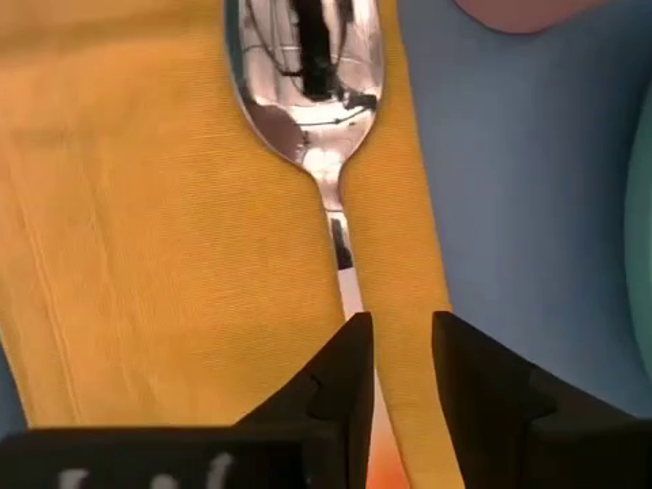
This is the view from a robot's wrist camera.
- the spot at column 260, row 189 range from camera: 0.131 m
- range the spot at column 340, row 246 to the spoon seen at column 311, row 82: 0.048 m
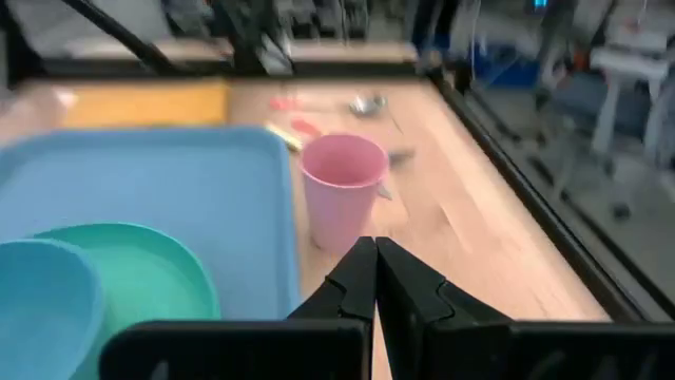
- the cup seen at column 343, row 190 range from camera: 0.283 m
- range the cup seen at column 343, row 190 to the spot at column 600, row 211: 1.899 m
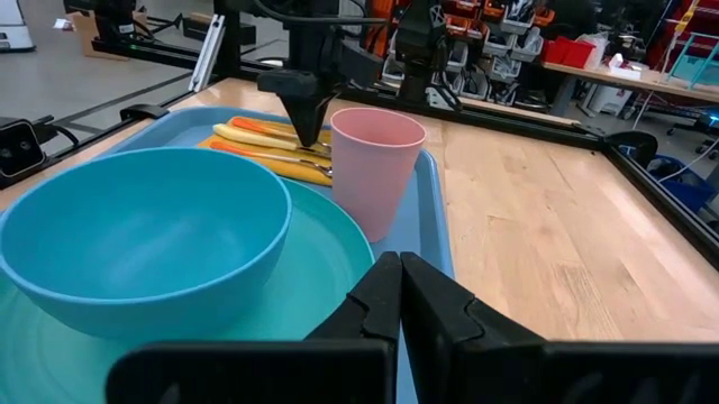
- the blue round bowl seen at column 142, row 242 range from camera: 0.261 m
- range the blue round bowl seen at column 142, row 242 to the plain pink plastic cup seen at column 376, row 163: 0.184 m
